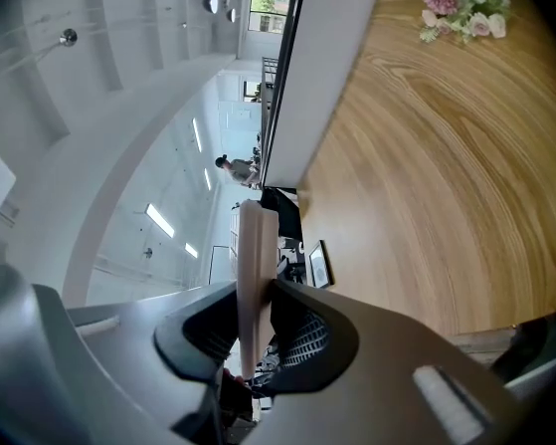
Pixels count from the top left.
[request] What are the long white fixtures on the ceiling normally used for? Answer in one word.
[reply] Lighting
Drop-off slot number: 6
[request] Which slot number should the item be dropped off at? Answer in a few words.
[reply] Slot 6
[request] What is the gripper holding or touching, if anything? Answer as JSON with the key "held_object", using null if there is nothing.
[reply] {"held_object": "long pale pinkish-beige object"}
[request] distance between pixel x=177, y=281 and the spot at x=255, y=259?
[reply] 5.85 meters
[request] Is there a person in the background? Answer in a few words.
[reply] Yes, there is.
